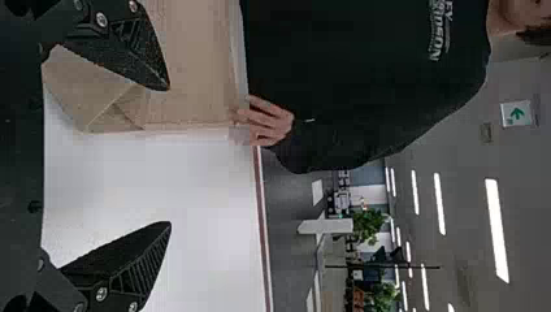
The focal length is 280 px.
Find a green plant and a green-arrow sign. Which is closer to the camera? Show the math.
Green plant: at (369, 225), depth ~ 901.0 cm
Green-arrow sign: at (519, 115), depth ~ 259.3 cm
Comparison: 259.3 < 901.0
Closer: green-arrow sign
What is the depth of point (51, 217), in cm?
22.0
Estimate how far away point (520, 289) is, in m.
3.169
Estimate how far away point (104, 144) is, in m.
0.274
